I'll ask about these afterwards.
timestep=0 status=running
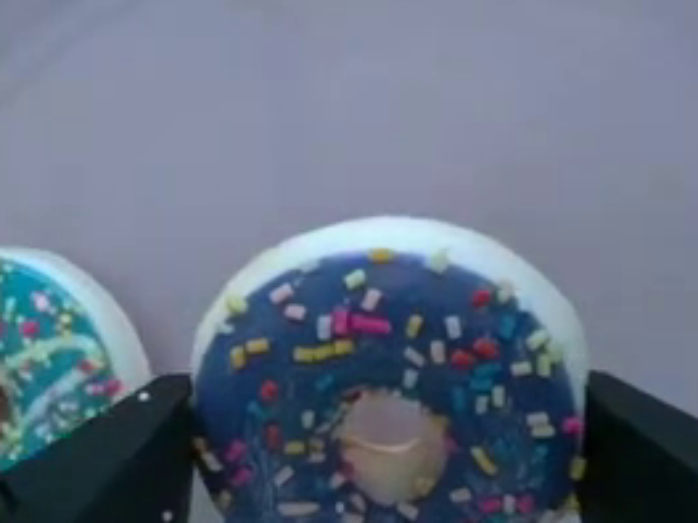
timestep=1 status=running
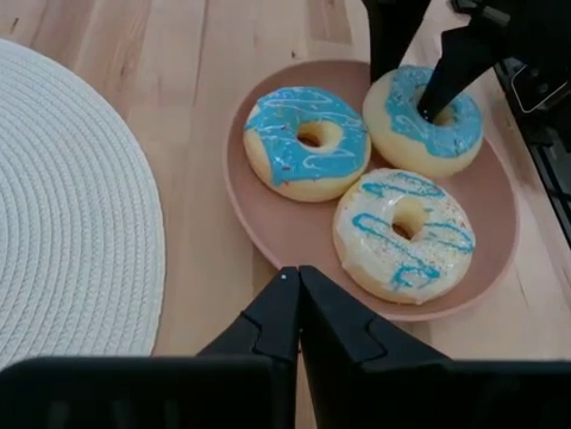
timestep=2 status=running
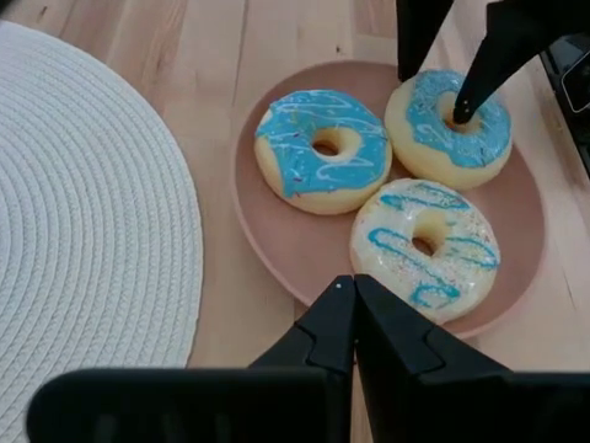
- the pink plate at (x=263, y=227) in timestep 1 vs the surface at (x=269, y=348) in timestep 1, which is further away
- The pink plate at (x=263, y=227) in timestep 1 is the farther one.
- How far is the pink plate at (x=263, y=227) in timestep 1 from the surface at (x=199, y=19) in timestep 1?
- Roughly 208 millimeters in a straight line.
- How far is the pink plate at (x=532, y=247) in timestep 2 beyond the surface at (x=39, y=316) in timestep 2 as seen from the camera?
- Depth difference is 42 millimeters.
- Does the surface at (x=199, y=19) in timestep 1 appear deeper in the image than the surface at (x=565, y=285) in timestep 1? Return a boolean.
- true
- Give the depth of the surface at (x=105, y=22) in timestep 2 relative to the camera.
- Estimated at 294 millimeters.
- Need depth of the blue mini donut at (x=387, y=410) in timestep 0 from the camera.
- About 95 millimeters from the camera.
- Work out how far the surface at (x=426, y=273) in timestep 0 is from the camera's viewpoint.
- 90 millimeters from the camera.
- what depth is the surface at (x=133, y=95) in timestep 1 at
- That's 267 millimeters.
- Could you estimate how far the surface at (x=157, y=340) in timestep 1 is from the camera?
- 193 millimeters or so.
